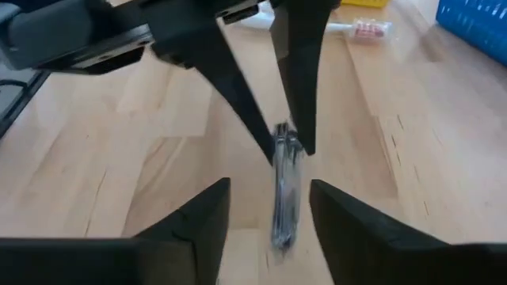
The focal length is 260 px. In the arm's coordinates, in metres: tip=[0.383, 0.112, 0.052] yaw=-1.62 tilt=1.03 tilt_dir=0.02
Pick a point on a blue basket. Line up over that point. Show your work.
Blue basket: pixel (472, 18)
Where the gripper would land: (279, 235)
Error right in the image: about 0.192 m
Error up in the image: about 0.188 m
Image right, in the arm's axes = (cos(yaw), sin(yaw)) = (cos(-1.62), sin(-1.62)) = (-0.049, -0.999)
Image up, in the arm's axes = (-sin(yaw), cos(yaw)) = (0.999, -0.049)
Move = error right * image right + error up * image up = 0.192 * (-0.049, -0.999) + 0.188 * (0.999, -0.049) = (0.178, -0.201) m
Goal = tip + move = (0.383, 0.112) + (0.178, -0.201) = (0.561, -0.089) m
Distance to move = sqrt(0.178^2 + (-0.201)^2) = 0.268 m
Lined up already (within 0.02 m)? 0.268 >= 0.02, so no
